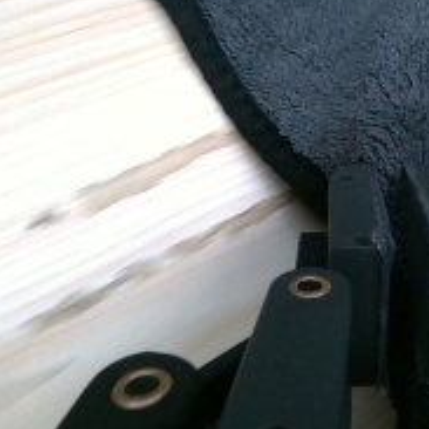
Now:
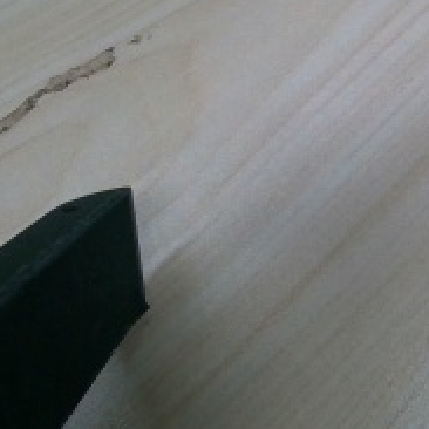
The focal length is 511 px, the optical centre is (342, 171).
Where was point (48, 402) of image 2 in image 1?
on the gripper
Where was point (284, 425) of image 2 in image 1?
out of view
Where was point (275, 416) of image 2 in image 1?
out of view
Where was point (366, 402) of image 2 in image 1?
out of view
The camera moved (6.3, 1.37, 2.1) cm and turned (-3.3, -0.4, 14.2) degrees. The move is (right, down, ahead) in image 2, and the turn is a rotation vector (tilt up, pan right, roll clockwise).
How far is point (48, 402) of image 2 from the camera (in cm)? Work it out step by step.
In image 1: it moves with the camera, so can't triangulate
Estimated depth ≈ 6.2 cm
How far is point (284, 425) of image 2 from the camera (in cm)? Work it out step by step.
In image 1: out of view, so can't triangulate
Estimated depth ≈ 8.8 cm
